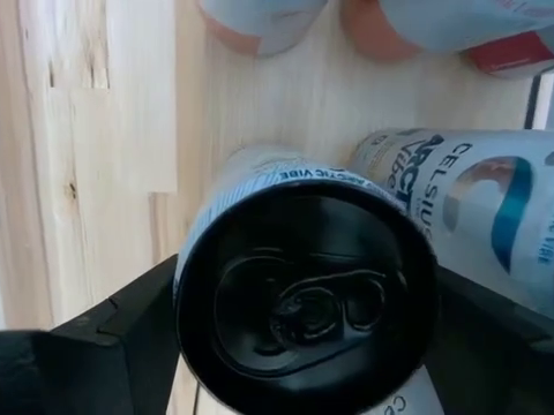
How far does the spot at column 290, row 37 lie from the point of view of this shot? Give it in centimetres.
around 17.8 centimetres
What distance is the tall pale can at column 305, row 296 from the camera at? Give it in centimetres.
around 8.1 centimetres
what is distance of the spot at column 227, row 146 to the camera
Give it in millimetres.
around 217 millimetres
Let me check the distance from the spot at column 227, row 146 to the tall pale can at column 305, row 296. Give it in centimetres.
around 15.0 centimetres
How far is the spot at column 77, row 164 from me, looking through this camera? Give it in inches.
around 10.0 inches
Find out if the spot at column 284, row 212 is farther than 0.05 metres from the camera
yes
